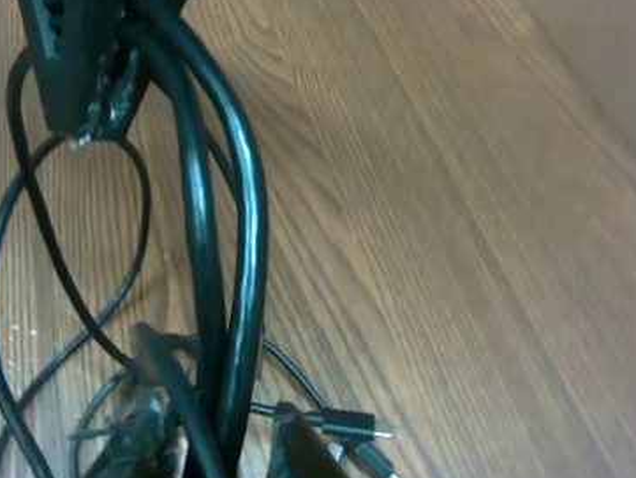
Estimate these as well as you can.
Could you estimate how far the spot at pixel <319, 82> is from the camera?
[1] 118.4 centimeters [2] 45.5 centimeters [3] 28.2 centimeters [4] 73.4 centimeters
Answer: 2
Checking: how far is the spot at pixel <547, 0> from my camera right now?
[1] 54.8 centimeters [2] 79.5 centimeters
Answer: 1
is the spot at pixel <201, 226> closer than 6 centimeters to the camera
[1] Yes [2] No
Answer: 2
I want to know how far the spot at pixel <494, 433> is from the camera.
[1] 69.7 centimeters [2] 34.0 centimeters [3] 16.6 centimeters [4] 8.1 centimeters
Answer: 2
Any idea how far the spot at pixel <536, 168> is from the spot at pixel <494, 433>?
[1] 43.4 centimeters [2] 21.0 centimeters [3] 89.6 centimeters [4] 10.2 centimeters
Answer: 2
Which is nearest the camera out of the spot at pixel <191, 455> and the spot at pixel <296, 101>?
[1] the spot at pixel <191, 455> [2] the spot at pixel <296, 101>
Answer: 1
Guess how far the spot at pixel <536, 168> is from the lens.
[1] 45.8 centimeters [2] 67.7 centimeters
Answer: 1
